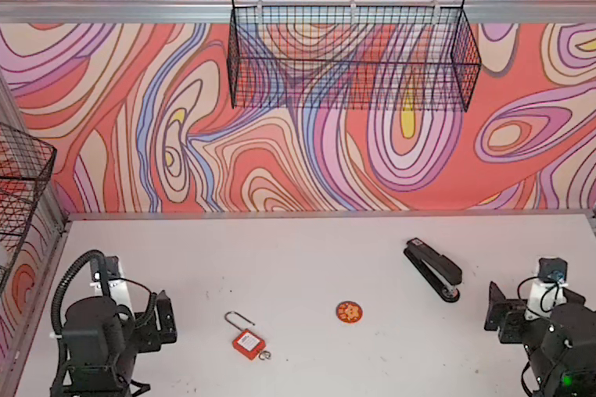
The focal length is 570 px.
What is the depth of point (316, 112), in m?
1.102
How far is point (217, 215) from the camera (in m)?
1.275
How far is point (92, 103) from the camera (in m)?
1.072
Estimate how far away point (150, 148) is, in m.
1.149
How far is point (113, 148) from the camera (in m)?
1.148
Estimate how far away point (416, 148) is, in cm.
116.9
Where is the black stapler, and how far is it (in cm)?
(444, 275), 108.3 cm
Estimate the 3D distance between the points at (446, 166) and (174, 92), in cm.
56.8
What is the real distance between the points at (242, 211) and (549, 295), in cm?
70.5
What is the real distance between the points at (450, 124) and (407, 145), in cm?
9.3
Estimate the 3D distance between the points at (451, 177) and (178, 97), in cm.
58.3
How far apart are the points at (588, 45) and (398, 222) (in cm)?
48.9
